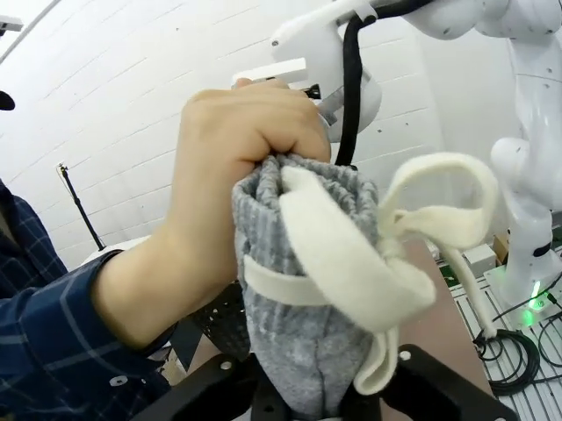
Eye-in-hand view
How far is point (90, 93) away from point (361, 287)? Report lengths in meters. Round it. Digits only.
2.04
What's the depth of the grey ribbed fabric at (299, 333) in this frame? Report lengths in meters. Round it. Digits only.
0.08
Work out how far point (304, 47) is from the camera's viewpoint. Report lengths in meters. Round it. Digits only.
0.34
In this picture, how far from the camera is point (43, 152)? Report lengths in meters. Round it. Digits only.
1.75
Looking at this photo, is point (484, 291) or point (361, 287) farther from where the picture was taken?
point (484, 291)
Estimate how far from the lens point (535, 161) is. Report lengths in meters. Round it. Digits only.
0.44
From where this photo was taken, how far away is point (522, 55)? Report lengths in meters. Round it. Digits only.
0.39
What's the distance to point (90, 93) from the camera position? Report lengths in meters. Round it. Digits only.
1.57
